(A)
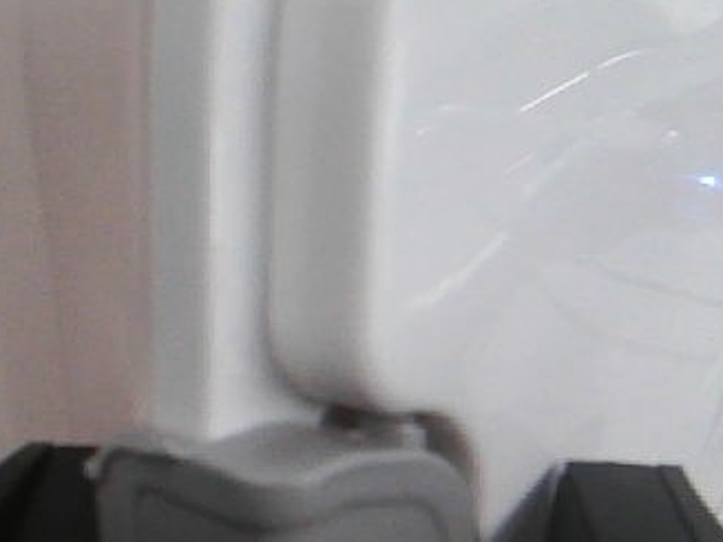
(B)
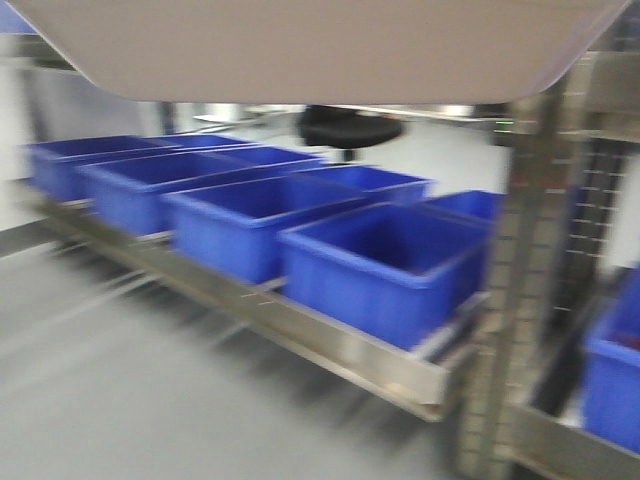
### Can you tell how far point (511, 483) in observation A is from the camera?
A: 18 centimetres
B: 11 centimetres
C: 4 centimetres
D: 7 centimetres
B

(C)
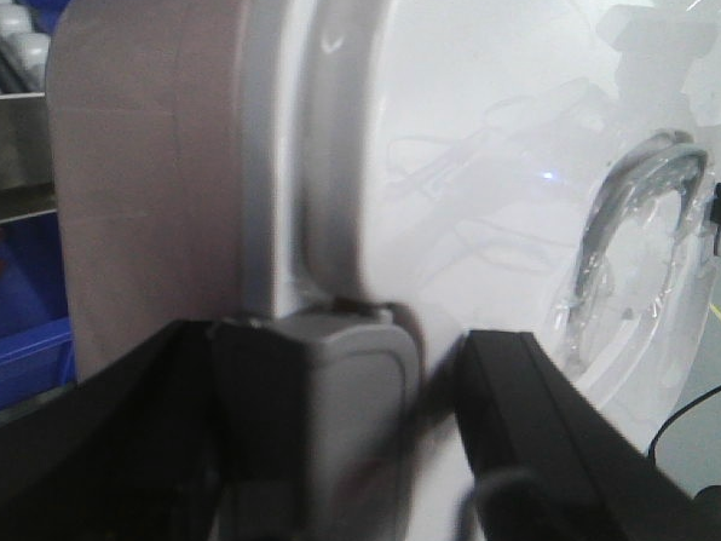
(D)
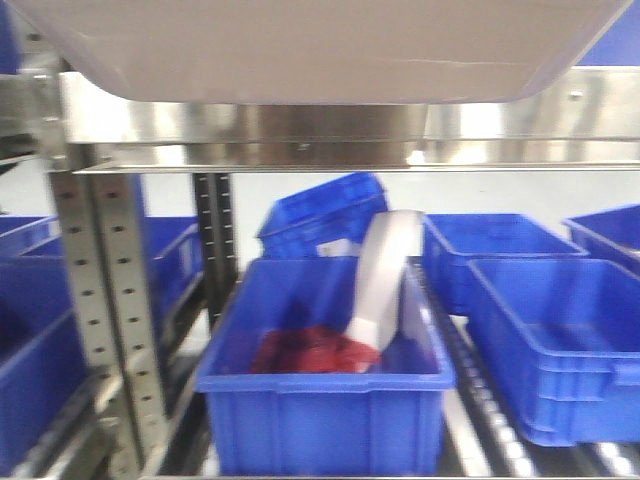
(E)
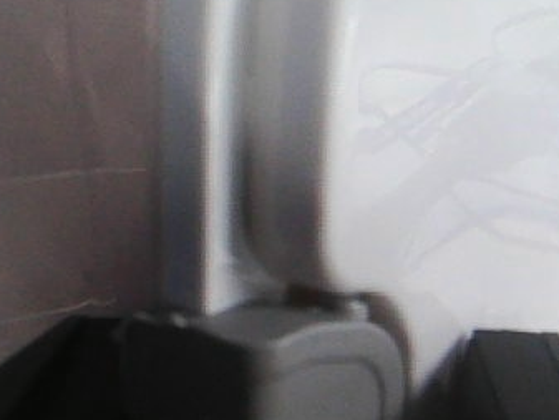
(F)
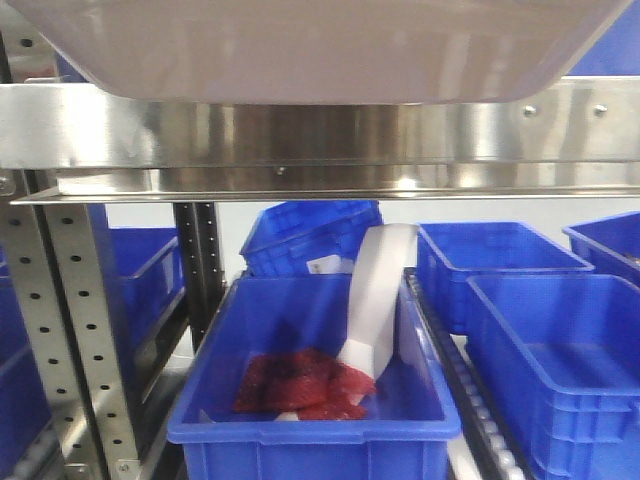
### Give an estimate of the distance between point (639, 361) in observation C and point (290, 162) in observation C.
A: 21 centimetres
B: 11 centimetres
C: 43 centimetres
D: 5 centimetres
A

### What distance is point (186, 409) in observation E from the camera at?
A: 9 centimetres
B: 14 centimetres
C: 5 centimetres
A

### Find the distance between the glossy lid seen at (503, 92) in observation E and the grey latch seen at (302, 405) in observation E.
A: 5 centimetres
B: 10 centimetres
A

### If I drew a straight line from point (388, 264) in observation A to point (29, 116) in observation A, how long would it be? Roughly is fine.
4 centimetres

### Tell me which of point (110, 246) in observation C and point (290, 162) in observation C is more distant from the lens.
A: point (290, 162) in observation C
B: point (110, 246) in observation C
B

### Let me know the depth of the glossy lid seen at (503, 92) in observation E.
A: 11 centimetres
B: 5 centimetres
A

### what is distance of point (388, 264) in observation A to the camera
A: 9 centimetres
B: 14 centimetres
A

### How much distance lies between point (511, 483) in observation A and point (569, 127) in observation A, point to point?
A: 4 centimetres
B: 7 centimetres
A

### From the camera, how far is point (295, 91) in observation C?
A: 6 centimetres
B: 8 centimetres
B

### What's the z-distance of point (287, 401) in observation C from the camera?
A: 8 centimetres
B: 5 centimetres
A

